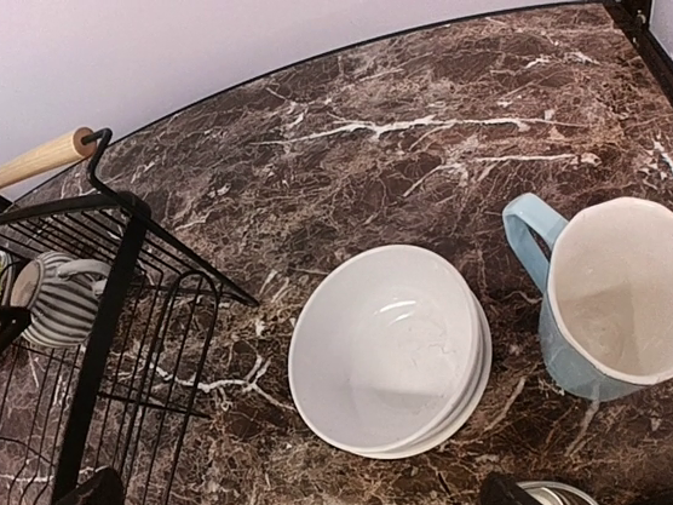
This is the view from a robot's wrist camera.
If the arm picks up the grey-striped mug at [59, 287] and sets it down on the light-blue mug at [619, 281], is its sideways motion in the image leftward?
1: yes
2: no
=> 2: no
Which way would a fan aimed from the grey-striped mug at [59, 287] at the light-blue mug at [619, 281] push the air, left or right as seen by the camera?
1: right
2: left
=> 1: right
